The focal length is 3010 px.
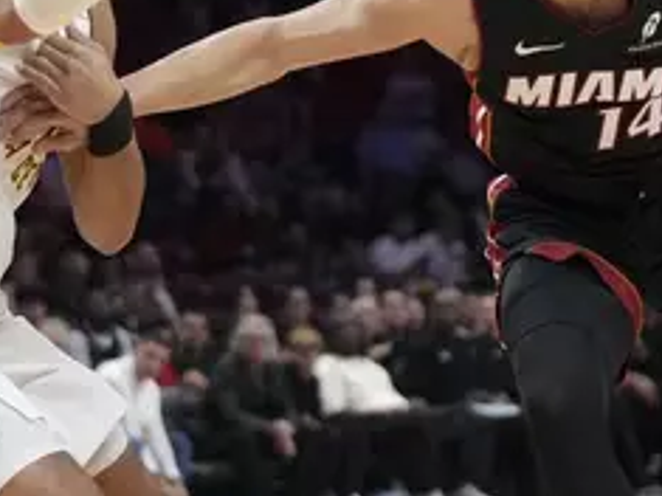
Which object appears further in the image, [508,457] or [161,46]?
[161,46]

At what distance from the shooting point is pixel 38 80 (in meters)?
5.34

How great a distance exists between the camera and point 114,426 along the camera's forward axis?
18.4 feet

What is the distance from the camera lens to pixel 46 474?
17.1ft

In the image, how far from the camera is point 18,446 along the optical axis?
5218 mm

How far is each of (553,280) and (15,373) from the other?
1.08 metres

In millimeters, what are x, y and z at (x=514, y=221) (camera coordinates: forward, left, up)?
(6083, -370, 54)

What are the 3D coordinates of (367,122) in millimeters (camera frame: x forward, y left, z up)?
(25303, -308, 1052)

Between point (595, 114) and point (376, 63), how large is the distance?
19.8 metres

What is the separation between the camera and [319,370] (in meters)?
19.0

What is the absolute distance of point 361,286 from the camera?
66.8 ft

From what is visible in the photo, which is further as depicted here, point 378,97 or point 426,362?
point 378,97

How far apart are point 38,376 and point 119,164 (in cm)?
43

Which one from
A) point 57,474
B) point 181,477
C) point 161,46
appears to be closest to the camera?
point 57,474

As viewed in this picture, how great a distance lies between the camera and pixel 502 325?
5.91m

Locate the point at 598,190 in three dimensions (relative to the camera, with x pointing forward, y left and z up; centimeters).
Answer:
(602, -54, 12)

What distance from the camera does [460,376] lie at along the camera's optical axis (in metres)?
19.6

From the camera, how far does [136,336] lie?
17.8m

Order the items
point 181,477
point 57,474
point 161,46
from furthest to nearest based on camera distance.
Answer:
point 161,46 > point 181,477 > point 57,474

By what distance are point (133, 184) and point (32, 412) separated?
0.62 metres

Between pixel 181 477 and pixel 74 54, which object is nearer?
pixel 74 54

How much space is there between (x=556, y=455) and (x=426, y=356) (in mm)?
13973

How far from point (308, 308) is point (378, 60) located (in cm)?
627
